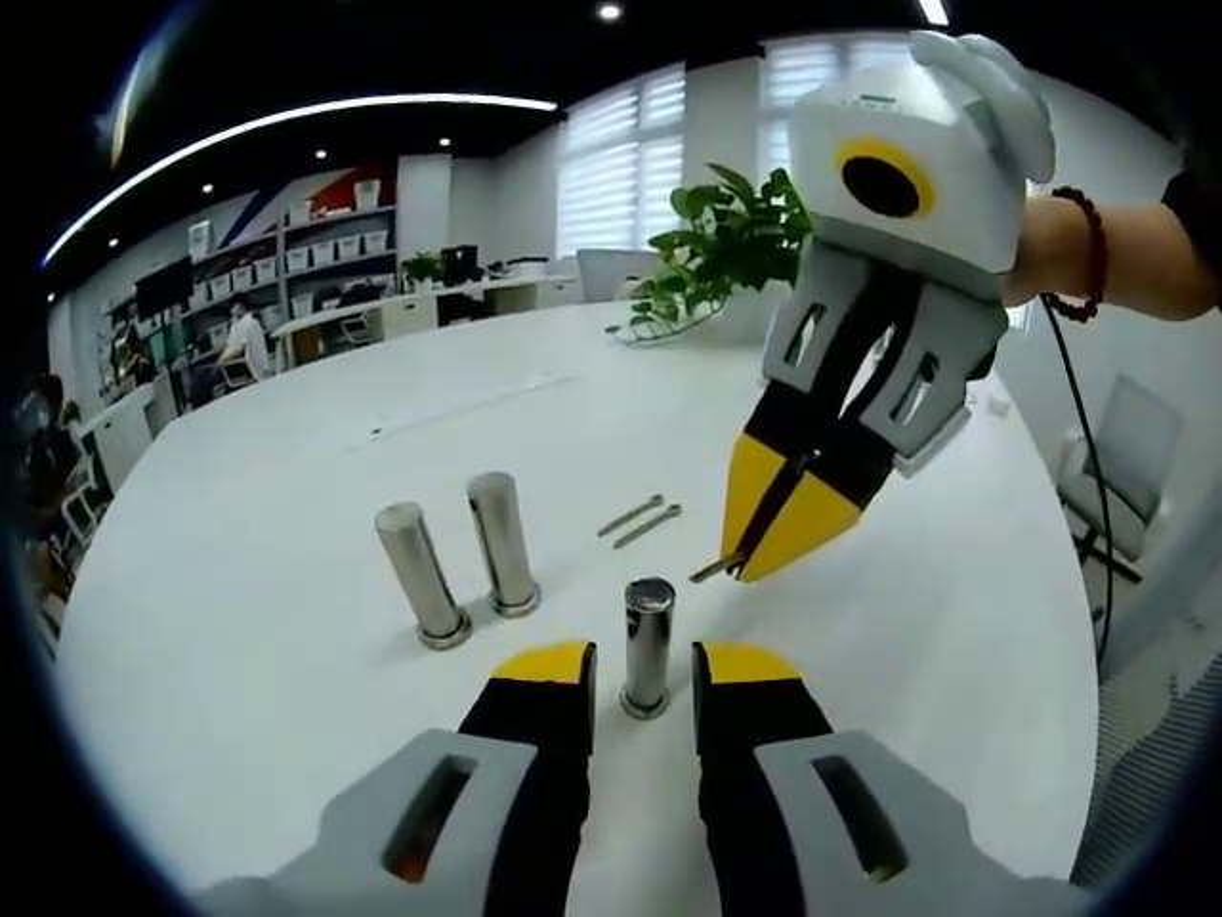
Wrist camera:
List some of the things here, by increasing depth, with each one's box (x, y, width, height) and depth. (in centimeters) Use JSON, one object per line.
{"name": "green potted plant", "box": [607, 164, 204, 180], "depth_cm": 62.4}
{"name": "gray office chair", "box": [577, 248, 84, 54], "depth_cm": 161.3}
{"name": "green potted plant", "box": [401, 252, 40, 36], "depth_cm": 277.8}
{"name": "white storage bin", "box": [353, 180, 29, 30], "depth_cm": 343.0}
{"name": "white storage bin", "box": [363, 229, 27, 25], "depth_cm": 374.8}

